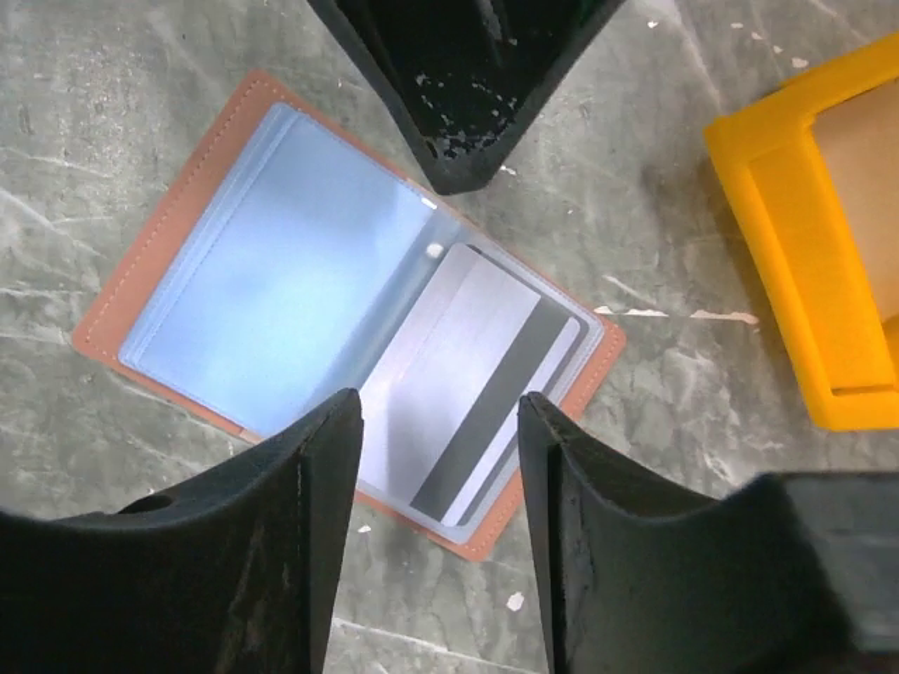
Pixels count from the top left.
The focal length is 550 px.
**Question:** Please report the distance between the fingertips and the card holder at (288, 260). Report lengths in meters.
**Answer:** 0.077 meters.

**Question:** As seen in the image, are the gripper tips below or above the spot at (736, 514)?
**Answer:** Above.

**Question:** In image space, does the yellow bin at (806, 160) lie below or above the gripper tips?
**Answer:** Above.

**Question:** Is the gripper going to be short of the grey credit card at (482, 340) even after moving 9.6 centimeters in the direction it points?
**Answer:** Nope.

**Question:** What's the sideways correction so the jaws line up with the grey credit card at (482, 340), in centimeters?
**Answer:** Right by 1.1 centimeters.

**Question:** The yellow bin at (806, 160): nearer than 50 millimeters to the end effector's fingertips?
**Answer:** Nope.

